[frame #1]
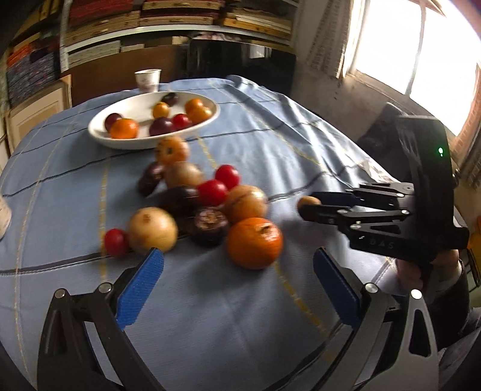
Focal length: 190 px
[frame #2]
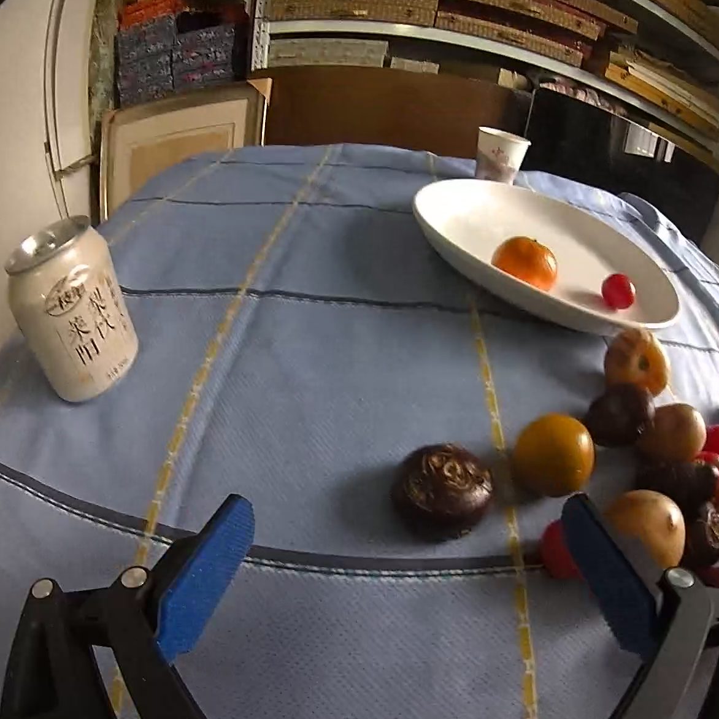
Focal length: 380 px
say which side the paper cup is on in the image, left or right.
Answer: Right.
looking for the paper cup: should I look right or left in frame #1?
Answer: Left.
